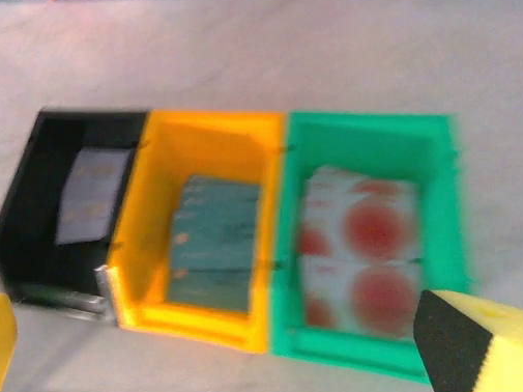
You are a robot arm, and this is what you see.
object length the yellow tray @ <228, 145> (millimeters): 181
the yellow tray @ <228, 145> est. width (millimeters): 121
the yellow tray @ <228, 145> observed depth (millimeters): 369
